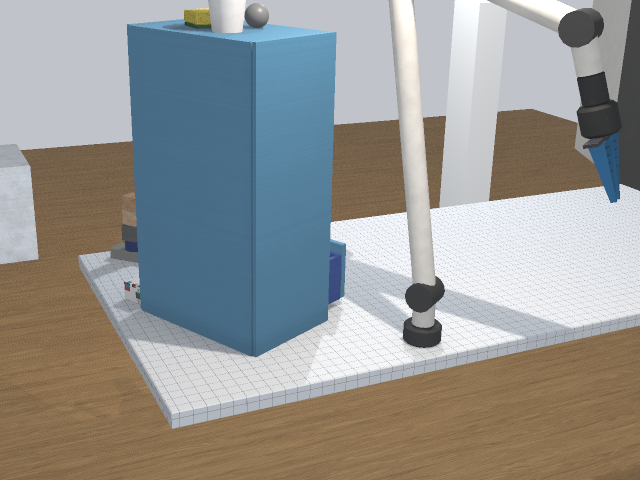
The point at [217, 183] and the point at [403, 274]: which one is nearer to the camera?
the point at [217, 183]
Find out if the ball at [256, 15] is farther than 0.7 meters from the camera
Yes or no?
yes
From this vantage point, how far off is the point at [213, 100]?
about 1.45 meters
camera to the point at [427, 225] distance pls
about 1.55 meters
How far off is the point at [173, 272] from whoever took this picture?
about 1.63 meters
